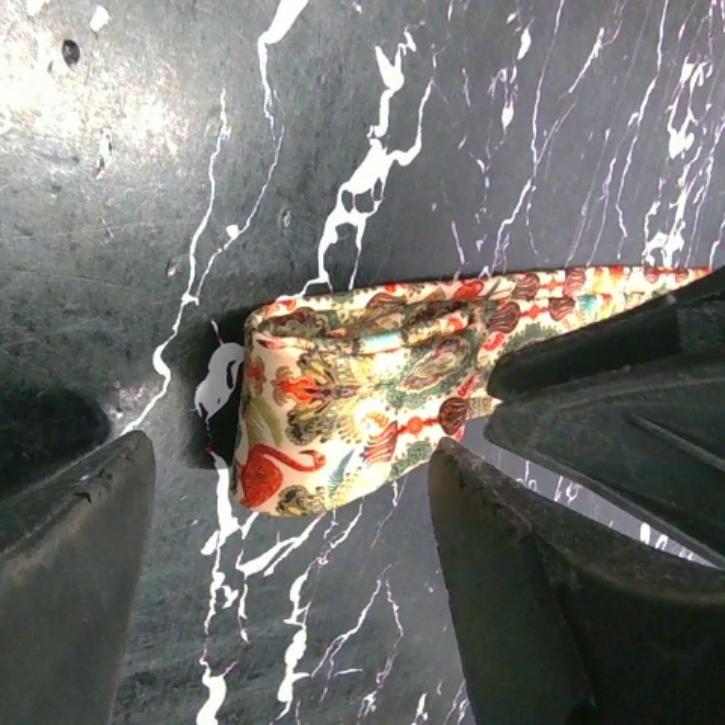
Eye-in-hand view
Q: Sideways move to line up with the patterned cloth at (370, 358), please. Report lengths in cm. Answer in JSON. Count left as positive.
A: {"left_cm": -2.0}
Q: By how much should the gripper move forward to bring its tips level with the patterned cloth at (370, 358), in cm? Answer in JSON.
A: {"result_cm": 2.2}
